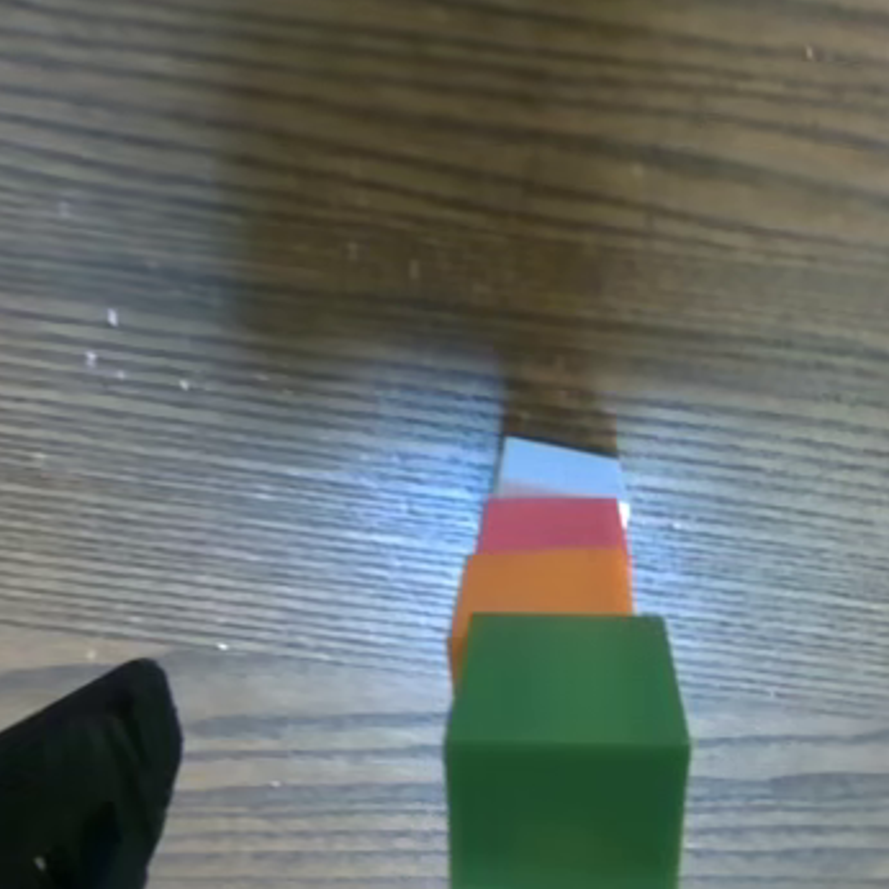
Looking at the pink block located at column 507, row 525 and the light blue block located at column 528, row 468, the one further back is the light blue block.
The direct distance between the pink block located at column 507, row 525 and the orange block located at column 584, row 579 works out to 24 mm.
